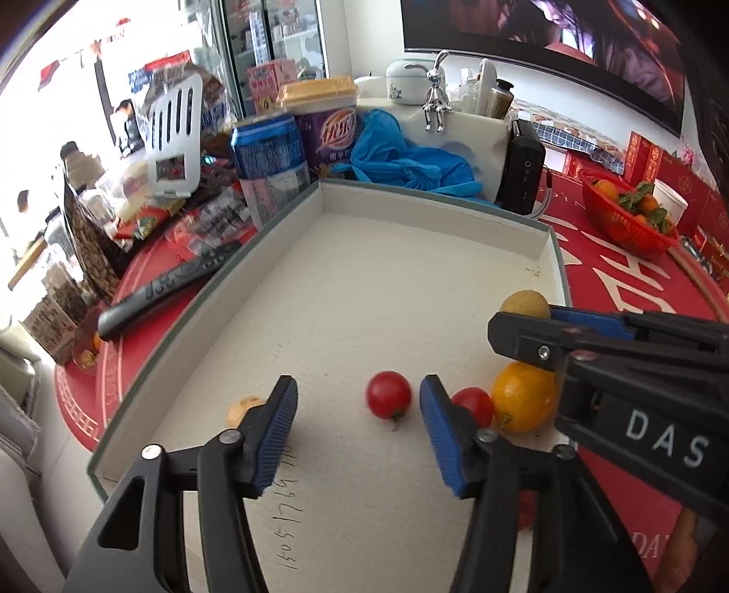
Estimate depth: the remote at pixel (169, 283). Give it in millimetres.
194
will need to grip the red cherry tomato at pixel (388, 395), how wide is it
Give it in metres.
0.022
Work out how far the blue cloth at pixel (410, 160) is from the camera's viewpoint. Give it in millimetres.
226
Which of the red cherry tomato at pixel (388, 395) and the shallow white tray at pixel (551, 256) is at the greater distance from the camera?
shallow white tray
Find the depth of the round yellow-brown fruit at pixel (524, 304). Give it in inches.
4.3
